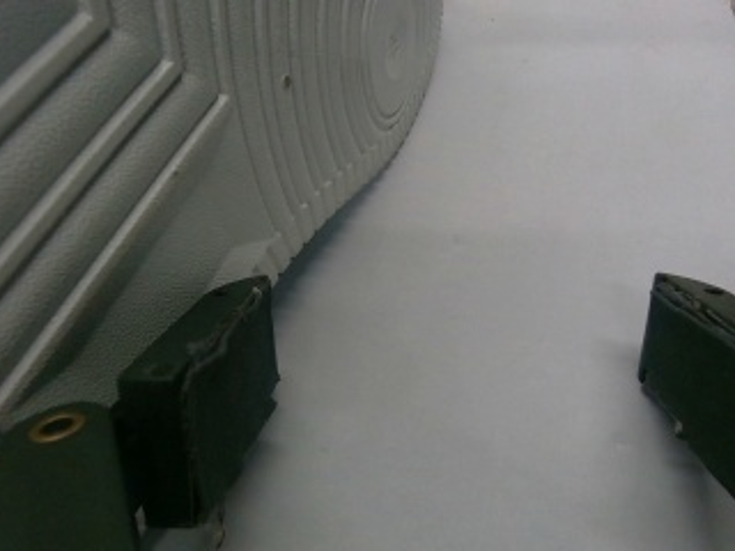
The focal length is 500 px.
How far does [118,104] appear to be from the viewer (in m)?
0.07

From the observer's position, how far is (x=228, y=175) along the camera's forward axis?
3.55 inches

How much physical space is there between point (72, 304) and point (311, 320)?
0.06 m

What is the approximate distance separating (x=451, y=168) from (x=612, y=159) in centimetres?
4.7

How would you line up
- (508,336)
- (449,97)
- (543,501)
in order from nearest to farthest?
(543,501)
(508,336)
(449,97)

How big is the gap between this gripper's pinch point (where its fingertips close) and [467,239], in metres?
0.03

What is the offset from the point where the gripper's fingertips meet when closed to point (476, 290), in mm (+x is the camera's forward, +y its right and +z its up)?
(8, 7, 3)

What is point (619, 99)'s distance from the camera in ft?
0.50

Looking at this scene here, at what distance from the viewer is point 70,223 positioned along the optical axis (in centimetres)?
6.8

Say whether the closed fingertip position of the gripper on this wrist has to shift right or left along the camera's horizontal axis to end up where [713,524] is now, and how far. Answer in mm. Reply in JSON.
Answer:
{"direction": "right", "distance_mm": 38}

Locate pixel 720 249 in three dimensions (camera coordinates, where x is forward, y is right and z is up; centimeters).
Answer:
(11.3, 8.6, 0.6)

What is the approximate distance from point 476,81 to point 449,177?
51 mm

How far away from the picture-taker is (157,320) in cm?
7.5

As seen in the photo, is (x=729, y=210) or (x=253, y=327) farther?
(x=729, y=210)

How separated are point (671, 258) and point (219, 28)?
10.8 centimetres

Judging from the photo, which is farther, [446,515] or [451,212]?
[451,212]

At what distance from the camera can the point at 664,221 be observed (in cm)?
12.1

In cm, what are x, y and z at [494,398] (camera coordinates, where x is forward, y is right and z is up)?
(10.2, 2.7, -2.6)

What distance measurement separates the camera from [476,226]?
0.13 m

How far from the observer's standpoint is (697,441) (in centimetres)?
7.2

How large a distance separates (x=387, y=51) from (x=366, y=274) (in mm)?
61

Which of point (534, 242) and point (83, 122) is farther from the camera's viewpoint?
point (534, 242)

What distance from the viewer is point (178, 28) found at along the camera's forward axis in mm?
74

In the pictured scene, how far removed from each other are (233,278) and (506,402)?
0.194ft

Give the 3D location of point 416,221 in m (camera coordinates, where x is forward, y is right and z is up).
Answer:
(0.137, 0.014, 0.015)

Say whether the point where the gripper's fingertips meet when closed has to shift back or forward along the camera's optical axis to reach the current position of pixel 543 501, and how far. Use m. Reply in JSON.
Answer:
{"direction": "back", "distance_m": 0.022}

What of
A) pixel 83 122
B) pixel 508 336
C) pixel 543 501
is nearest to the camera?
pixel 83 122
